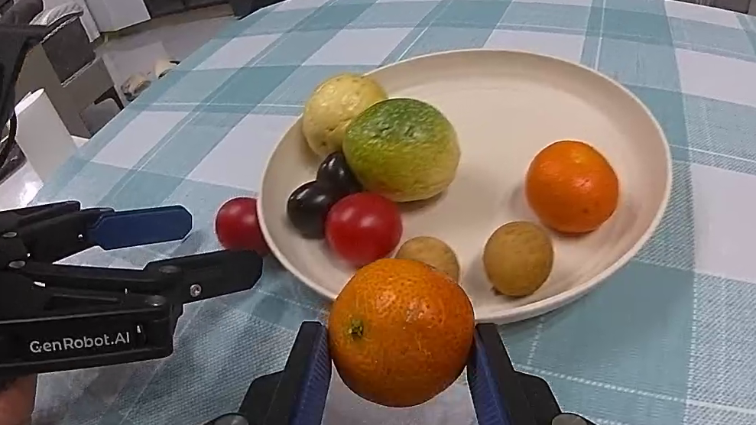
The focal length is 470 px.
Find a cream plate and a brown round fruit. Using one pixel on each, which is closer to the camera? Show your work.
Cream plate: pixel (509, 104), depth ~ 26.5 cm
Brown round fruit: pixel (517, 256), depth ~ 16.2 cm
Depths: 16.2 < 26.5
Closer: brown round fruit
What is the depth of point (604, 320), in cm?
16.6
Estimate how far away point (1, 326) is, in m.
0.099
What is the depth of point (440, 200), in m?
0.225
